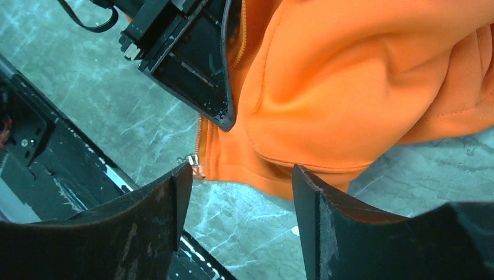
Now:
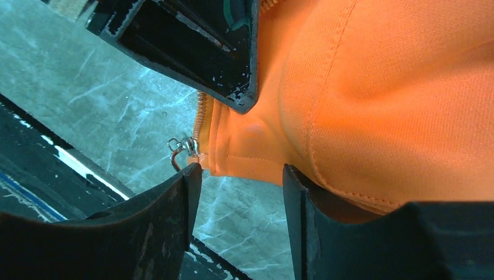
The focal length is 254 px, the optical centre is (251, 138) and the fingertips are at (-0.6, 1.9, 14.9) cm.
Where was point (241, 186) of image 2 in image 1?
[227, 188]
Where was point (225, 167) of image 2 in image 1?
[217, 173]
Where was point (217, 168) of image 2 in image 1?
[211, 174]
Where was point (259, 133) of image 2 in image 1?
[237, 146]
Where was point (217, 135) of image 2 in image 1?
[211, 149]
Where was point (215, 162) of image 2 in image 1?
[209, 170]
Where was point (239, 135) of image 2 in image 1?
[225, 148]
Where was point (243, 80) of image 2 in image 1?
[223, 106]
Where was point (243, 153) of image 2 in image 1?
[228, 162]
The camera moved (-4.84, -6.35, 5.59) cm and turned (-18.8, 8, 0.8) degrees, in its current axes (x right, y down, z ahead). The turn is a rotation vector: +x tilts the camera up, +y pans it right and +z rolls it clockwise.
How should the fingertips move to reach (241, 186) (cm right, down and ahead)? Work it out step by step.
In image 1: (227, 188)
Lens distortion: small
Without the rotation = (227, 188) rotated by (18.8, -8, -0.8) degrees = (191, 104)
Parallax in y = 104 - 186 = -82 px
Pixels from centre = 104 - 138 = -34 px
Depth = (focal length · move down - pixels from centre · move ahead) / parallax = (254 · (-6.35) - (-34) · 5.59) / (-82) = (-1612.9 - (-190.06)) / (-82) = -1422.84 / (-82) = 17.4 cm
Right of the camera = (x - centre x) · depth / focal length = (241 - 251) · 17.4 / 254 = -0.7 cm
Down from the camera = (y - centre y) · depth / focal length = (186 - 138) · 17.4 / 254 = 3.3 cm
Offset = (right, down, depth) - fingertips = (-0.7, 3.3, 17.4) - (-0.6, 1.9, 14.9) = (-0.1, 1.4, 2.5) cm
Is that point where the fingertips would close? no
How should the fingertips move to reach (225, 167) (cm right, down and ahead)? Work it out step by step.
In image 1: (217, 173)
Lens distortion: small
Without the rotation = (217, 173) rotated by (18.8, -8, -0.8) degrees = (179, 89)
Parallax in y = 89 - 167 = -78 px
Pixels from centre = 89 - 138 = -49 px
Depth = (focal length · move down - pixels from centre · move ahead) / parallax = (254 · (-6.35) - (-49) · 5.59) / (-78) = (-1612.9 - (-273.91)) / (-78) = -1338.99 / (-78) = 17.2 cm
Right of the camera = (x - centre x) · depth / focal length = (225 - 251) · 17.2 / 254 = -1.8 cm
Down from the camera = (y - centre y) · depth / focal length = (167 - 138) · 17.2 / 254 = 2.0 cm
Offset = (right, down, depth) - fingertips = (-1.8, 2.0, 17.2) - (-0.6, 1.9, 14.9) = (-1.2, 0.1, 2.3) cm
Is that point where the fingertips would close? maybe
